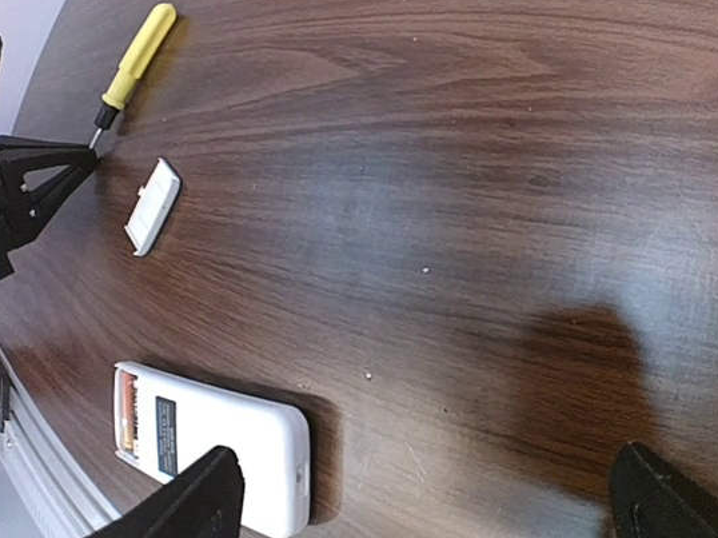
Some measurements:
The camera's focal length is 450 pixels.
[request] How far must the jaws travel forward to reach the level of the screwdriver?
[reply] Estimated 22.9 centimeters.
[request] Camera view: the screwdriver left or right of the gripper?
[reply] left
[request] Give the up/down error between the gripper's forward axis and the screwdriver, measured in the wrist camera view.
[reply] Shift 11.9 centimeters up to line up.
